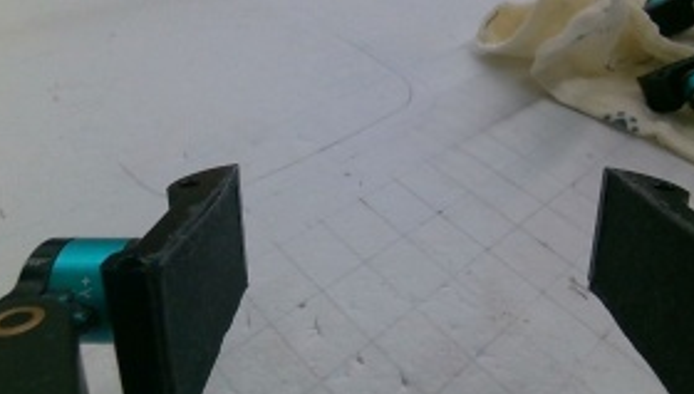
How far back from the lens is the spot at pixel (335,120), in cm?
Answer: 24.9 centimetres.
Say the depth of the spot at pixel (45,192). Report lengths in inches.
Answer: 7.9 inches.
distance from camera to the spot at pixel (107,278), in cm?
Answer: 7.0 centimetres.
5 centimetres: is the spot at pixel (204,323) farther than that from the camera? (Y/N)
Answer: Y.
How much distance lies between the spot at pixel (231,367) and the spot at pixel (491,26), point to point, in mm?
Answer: 248 millimetres.
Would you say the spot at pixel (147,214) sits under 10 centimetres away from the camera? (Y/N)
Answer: N.
